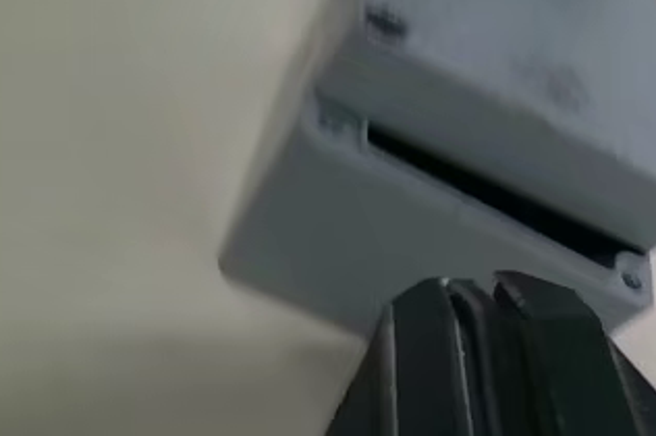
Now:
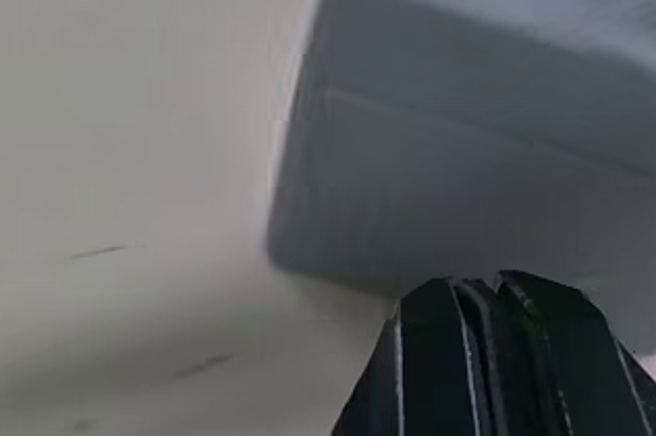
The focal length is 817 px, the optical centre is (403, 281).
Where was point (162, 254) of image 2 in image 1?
[127, 240]
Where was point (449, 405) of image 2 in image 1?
on the gripper
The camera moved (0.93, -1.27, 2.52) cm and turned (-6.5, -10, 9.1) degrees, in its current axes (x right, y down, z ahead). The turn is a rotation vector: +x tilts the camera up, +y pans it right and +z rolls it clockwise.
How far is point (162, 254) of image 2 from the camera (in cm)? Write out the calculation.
Match in image 1: (127, 240)
Lens distortion: small
With the camera's turn undone = (127, 240) rotated by (6.5, 10, -9.1) degrees = (266, 182)
Shift in x = 266 − 162 = 104 px
Pixels from centre = 266 − 403 = -137 px
Depth = (focal length × move right − pixels from centre × move ahead) / shift = (817 × 0.93 − (-137) × 2.52) / 104 = (759.81 − (-345.24)) / 104 = 1105.05 / 104 = 10.6 cm
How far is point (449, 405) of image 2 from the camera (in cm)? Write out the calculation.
Match in image 1: it moves with the camera, so can't triangulate
Depth ≈ 6.8 cm
